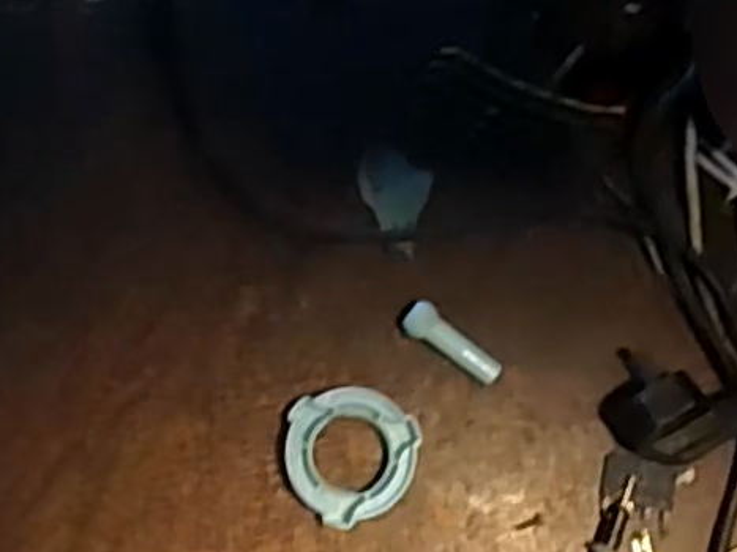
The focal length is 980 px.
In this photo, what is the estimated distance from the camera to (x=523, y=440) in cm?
42.7

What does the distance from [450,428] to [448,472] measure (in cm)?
1.9

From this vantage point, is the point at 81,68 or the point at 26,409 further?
the point at 81,68

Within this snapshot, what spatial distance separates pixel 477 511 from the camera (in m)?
0.420

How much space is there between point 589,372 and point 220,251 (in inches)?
6.80

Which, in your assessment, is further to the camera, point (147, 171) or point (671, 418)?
point (147, 171)

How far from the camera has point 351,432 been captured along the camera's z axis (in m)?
0.423

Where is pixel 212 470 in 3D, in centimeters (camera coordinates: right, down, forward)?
(-6.7, 8.3, 41.9)

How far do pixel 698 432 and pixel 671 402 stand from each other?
18 millimetres

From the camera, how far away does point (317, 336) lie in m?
0.433

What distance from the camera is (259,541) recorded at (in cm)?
41.3

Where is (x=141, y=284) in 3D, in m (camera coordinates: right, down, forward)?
(-0.102, 0.004, 0.437)

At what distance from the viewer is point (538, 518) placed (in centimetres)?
42.1

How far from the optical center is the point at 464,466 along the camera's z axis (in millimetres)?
423

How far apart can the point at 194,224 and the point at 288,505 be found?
0.433 ft

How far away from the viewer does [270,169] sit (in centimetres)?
44.9

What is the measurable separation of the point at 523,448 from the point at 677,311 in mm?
91

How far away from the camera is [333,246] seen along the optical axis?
441 millimetres

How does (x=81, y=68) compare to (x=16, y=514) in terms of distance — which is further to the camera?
(x=81, y=68)

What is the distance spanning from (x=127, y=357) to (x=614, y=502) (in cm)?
21.7

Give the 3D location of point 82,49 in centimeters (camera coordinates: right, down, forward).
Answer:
(-14.0, -11.1, 47.1)
